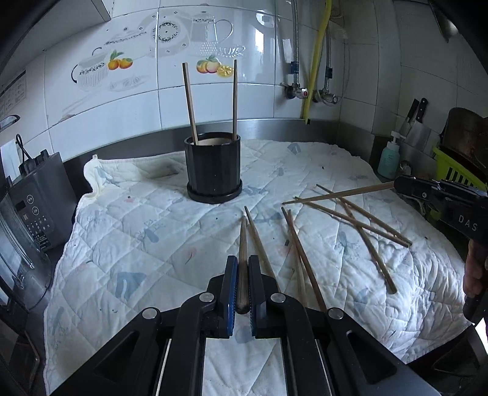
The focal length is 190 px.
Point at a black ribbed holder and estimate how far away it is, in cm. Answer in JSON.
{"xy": [212, 161], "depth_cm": 30.2}
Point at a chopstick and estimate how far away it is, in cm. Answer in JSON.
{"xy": [192, 114], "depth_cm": 25.6}
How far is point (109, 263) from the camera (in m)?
0.21
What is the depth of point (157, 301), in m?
0.18
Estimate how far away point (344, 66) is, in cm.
49.1
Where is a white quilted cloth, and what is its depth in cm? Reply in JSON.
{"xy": [143, 245], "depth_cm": 25.1}
